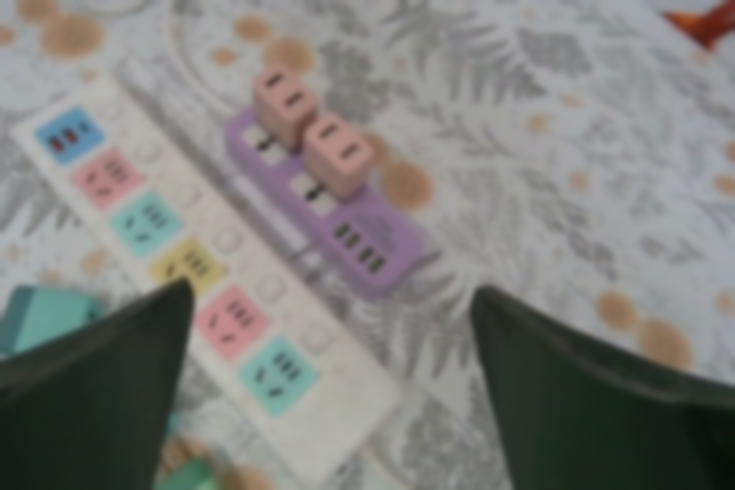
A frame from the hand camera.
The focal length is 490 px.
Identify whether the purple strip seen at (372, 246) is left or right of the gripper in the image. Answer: Right
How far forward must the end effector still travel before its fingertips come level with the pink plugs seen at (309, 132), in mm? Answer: About 153 millimetres
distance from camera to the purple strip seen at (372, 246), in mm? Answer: About 321 millimetres
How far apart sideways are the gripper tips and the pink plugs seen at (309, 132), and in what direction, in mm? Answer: 15 millimetres to the left
